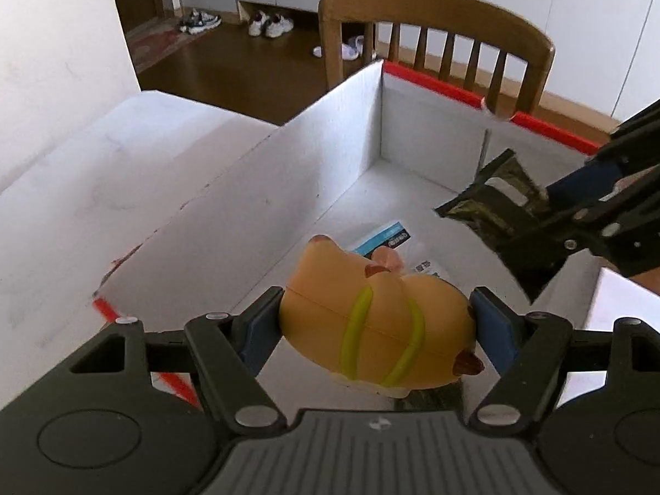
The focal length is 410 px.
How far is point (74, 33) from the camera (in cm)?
85.4
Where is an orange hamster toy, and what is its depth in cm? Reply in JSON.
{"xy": [376, 327], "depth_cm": 12.0}
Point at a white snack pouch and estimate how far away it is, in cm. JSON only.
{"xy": [398, 242], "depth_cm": 32.1}
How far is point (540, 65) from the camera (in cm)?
64.4
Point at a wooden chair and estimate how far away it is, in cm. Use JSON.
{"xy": [442, 9], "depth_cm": 69.8}
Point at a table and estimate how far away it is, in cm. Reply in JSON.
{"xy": [79, 181], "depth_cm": 37.8}
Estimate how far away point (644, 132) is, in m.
0.169
